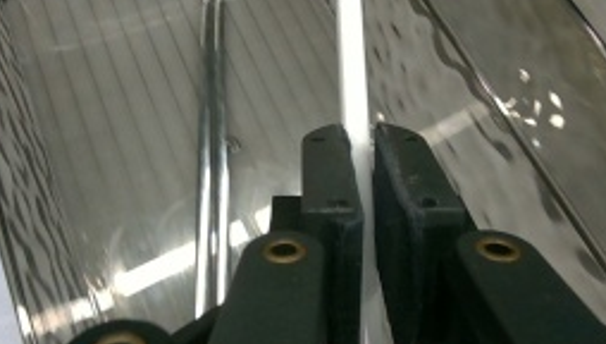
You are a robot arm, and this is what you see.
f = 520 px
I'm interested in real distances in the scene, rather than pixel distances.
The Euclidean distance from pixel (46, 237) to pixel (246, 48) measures 12 cm.
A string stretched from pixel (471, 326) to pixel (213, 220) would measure 17 cm.
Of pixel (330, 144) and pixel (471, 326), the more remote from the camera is pixel (330, 144).
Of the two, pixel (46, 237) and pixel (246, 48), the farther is pixel (246, 48).
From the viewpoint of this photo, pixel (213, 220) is 22 cm away.
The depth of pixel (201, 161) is 23 cm.
